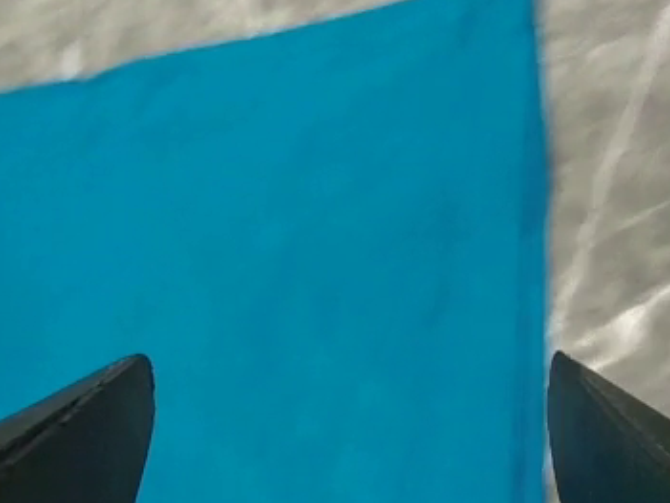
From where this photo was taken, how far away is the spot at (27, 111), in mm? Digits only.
383
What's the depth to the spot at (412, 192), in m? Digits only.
0.315
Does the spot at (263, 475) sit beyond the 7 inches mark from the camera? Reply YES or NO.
YES
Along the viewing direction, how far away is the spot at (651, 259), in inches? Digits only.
11.1
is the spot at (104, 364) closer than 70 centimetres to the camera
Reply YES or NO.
YES
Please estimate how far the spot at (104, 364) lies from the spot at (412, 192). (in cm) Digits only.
16.8
